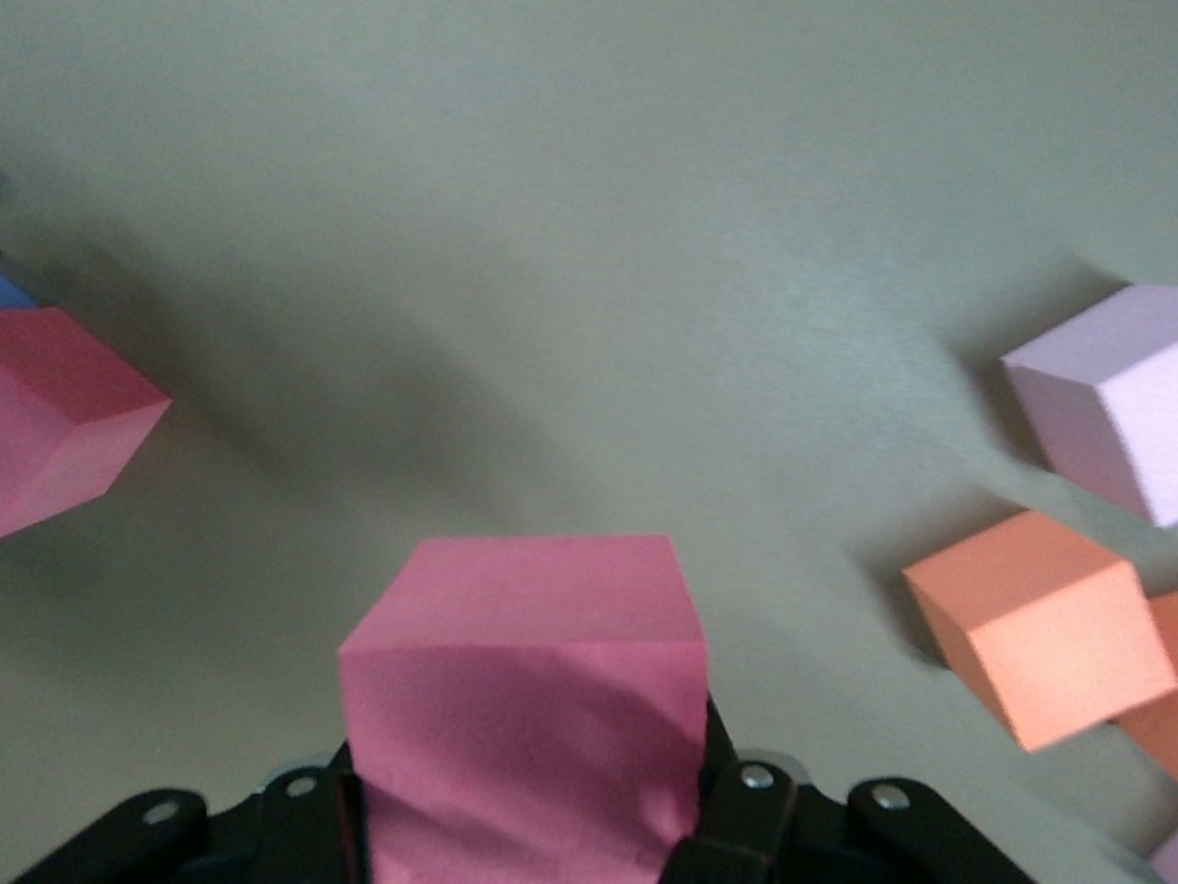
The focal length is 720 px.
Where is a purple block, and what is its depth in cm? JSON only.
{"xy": [1094, 382], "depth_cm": 23.9}
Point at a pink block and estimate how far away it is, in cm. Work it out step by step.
Pixel: (525, 673)
Edges: (345, 709), (704, 709)
Size in pixels = 704 - 345 = 359 px
Physical size ≈ 5.8 cm
Distance from the camera = focal length × physical size / size in pixels = 720 × 5.8 / 359 = 11.6 cm
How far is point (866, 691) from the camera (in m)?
0.331
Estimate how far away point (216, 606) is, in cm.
32.8
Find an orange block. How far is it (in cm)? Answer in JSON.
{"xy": [1037, 612], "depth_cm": 25.7}
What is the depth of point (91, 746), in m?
0.348
